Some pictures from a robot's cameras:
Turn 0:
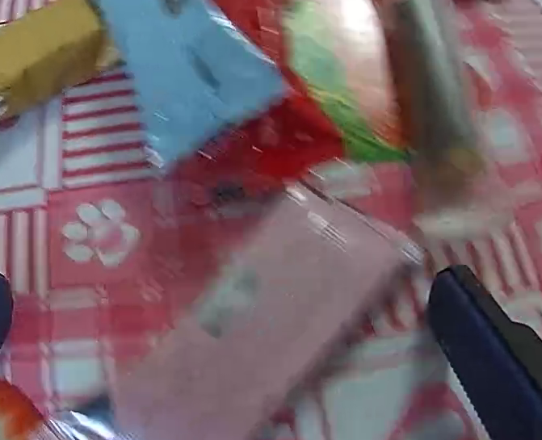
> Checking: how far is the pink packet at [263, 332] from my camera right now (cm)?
11.0cm
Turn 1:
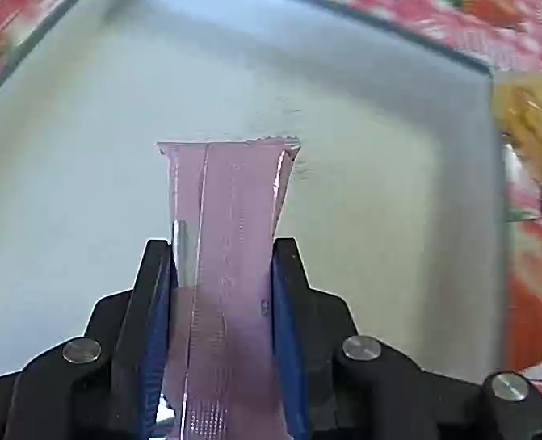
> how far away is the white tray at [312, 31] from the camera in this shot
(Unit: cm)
24.5cm
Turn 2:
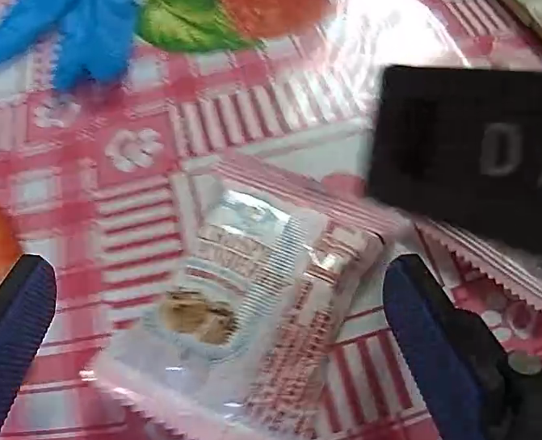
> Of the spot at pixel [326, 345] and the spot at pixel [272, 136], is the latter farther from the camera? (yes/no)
yes
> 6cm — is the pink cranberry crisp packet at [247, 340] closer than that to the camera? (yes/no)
no
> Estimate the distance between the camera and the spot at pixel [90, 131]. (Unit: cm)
17.4cm
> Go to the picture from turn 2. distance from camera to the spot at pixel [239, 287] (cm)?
12.4cm
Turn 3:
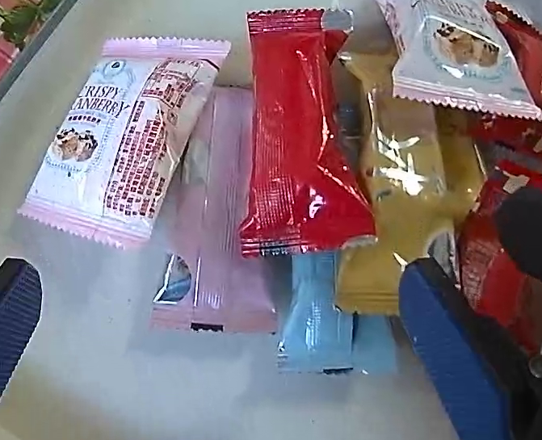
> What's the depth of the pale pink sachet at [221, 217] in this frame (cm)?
16.0cm
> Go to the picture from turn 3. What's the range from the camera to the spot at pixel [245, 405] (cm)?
15.8cm
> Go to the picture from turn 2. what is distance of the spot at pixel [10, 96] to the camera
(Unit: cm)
18.3cm
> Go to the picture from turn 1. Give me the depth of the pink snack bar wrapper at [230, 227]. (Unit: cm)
12.2cm
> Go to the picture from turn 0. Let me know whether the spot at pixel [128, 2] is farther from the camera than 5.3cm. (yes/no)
yes
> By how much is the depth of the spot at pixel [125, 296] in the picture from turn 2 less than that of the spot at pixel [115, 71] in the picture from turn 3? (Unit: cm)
2.5cm
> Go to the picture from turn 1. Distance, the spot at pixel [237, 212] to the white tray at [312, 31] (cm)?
15.8cm
